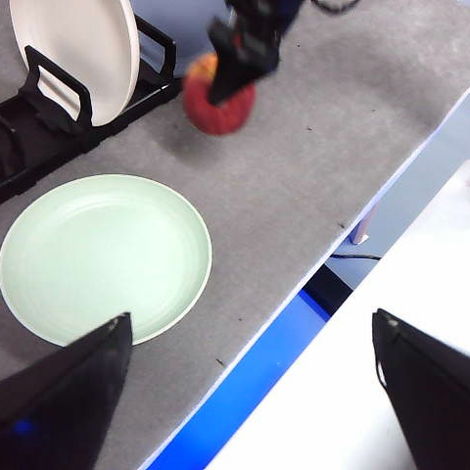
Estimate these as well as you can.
gap fingertips the green plate at [107, 245] (mm): 371
